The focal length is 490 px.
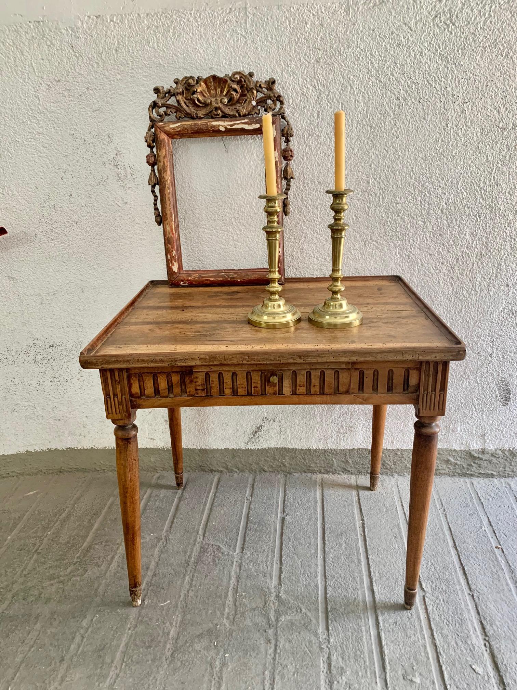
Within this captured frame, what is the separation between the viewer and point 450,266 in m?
1.72

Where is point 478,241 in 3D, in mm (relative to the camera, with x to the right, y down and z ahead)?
(755, -354, 1688)

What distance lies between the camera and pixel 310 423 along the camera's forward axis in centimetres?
196

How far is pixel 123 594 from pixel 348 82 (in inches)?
68.1

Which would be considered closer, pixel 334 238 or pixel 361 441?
pixel 334 238

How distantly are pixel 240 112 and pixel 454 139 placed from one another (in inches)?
27.2

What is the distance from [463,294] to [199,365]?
105 centimetres

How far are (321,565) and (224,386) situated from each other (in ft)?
2.46

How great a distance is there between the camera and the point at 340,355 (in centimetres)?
115

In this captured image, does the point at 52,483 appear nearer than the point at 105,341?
No

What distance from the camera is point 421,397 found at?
3.93ft

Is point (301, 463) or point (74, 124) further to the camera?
point (301, 463)

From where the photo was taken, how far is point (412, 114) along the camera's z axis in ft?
5.14

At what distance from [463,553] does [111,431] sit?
4.56 ft

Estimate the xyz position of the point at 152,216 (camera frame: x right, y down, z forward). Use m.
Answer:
(-0.37, -0.45, 1.72)

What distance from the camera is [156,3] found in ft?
4.93

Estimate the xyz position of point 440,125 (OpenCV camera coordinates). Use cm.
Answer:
(58, -70, 157)

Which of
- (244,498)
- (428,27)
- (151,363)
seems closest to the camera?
(151,363)

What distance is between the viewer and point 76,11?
152 centimetres

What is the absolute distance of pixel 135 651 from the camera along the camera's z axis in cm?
132

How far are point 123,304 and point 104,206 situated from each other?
36cm

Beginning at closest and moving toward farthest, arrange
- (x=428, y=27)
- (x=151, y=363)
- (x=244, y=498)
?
(x=151, y=363)
(x=428, y=27)
(x=244, y=498)

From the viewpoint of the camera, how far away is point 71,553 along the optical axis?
1.66m
